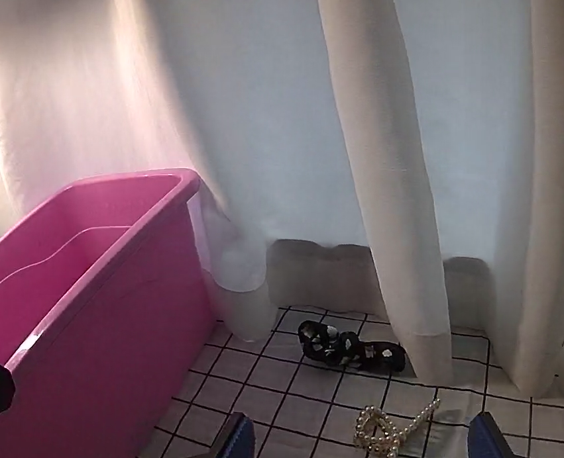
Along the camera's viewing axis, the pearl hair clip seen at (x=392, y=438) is 27.8 cm out.
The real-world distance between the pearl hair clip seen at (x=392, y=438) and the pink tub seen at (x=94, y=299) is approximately 25.6 cm.
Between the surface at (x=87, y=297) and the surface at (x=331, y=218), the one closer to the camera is the surface at (x=87, y=297).
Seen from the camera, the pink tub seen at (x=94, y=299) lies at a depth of 28.5 cm.
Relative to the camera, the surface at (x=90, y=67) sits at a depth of 42.5 cm.
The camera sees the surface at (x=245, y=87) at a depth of 37.5 cm.
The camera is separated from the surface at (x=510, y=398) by 31.0 cm.
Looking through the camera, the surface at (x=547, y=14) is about 17.0 cm away.
